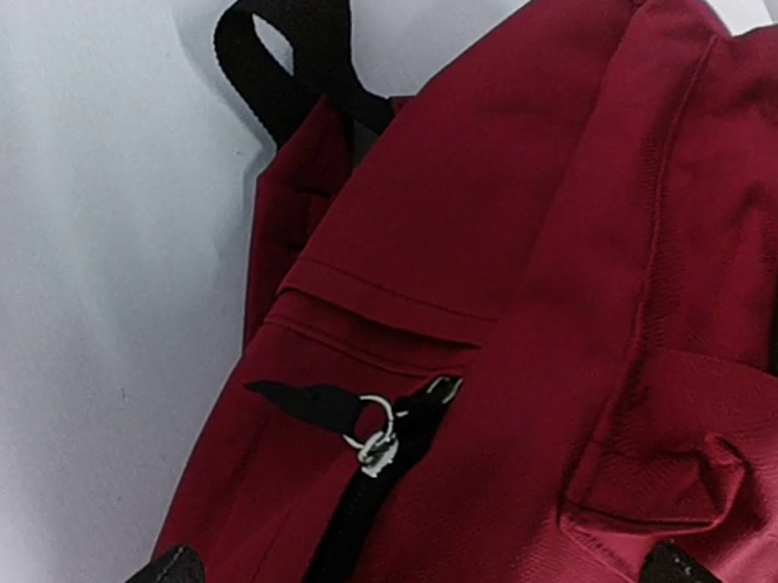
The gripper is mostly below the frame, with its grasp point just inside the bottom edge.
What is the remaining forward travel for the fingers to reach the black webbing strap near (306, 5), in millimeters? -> 141 mm.
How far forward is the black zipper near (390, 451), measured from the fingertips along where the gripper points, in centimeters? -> 3.4 cm.
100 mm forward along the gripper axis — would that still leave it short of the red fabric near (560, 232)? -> No.
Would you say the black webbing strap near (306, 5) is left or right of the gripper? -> Left.
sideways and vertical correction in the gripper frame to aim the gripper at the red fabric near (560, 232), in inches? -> Right: 1.3 in / up: 1.6 in.
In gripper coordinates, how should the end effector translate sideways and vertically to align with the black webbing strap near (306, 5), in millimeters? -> Left: 45 mm / up: 102 mm.
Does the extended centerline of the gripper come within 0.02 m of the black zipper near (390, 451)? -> Yes.
